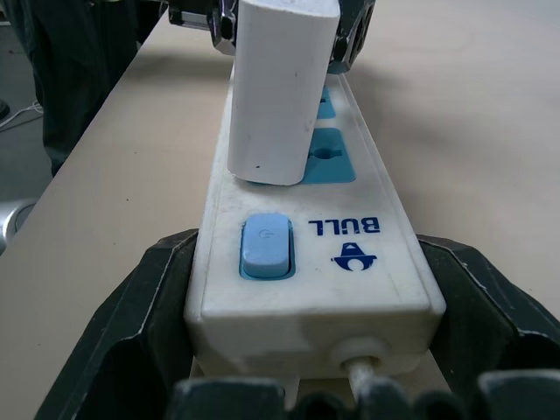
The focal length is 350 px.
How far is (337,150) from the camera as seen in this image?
0.109 meters

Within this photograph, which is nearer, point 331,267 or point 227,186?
point 331,267

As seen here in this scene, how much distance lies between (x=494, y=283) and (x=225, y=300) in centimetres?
5.2

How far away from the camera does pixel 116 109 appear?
197 mm

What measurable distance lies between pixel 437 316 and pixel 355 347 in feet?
0.060

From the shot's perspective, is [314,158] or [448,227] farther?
[448,227]

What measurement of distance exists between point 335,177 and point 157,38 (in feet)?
0.836

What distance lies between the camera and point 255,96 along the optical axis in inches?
3.09

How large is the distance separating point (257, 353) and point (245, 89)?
5.9 centimetres

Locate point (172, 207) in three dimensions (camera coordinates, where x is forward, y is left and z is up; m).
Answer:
(0.137, 0.041, 0.001)

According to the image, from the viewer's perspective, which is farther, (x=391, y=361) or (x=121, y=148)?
(x=121, y=148)

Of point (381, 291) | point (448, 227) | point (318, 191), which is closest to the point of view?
point (381, 291)

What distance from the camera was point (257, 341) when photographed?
72mm

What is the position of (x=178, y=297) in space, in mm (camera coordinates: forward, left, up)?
(70, 20, -18)

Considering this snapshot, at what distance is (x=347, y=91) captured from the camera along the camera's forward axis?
0.147 meters

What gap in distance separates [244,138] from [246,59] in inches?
0.74

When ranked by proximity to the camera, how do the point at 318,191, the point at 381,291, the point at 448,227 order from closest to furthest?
the point at 381,291 < the point at 318,191 < the point at 448,227

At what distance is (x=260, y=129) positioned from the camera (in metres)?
0.084

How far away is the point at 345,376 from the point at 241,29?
0.083 m

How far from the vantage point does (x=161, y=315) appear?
0.203 ft

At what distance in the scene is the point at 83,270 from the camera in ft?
0.370

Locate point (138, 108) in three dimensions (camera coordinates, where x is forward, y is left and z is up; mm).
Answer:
(197, 78, 58)

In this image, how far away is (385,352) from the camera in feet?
0.251
